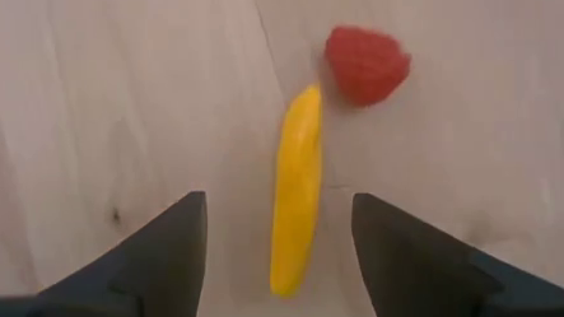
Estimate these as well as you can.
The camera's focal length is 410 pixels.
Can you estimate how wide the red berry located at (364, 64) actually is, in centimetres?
That'd be about 2.9 centimetres.

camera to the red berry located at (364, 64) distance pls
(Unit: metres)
Somewhere near 0.130 metres.

